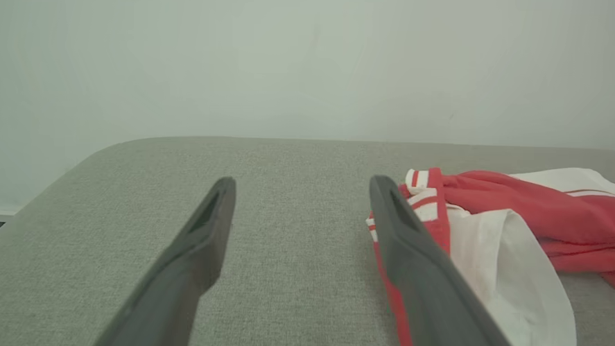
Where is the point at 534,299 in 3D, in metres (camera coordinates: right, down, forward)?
(0.151, 0.084, 0.220)

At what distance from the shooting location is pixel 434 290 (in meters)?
0.07

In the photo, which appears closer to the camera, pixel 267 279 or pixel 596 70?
pixel 267 279

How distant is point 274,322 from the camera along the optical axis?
0.22m

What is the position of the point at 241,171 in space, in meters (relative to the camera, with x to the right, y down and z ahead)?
(-0.076, -0.002, 0.388)

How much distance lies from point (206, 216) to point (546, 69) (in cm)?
71.6

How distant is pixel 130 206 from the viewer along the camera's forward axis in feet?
1.10

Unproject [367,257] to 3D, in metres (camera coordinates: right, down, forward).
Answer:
(0.048, 0.068, 0.271)

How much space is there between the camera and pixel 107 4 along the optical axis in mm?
551

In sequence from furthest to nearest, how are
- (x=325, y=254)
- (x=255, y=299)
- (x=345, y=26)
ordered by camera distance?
(x=345, y=26) → (x=325, y=254) → (x=255, y=299)

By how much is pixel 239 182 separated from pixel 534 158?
1.293 ft

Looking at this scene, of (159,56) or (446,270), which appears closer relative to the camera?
(446,270)

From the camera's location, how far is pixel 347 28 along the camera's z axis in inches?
22.50

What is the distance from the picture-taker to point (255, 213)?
31.7 cm

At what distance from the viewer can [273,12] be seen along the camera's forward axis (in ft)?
1.83

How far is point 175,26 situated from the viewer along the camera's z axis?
56.7cm

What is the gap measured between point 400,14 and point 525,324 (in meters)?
0.50

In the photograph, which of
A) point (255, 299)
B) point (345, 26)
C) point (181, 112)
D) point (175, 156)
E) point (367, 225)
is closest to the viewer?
point (255, 299)

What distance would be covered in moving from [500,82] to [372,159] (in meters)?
0.36

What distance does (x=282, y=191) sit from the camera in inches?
13.75

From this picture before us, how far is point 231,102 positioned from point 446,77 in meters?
0.40

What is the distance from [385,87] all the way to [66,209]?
1.706 feet

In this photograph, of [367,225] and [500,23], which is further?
[500,23]
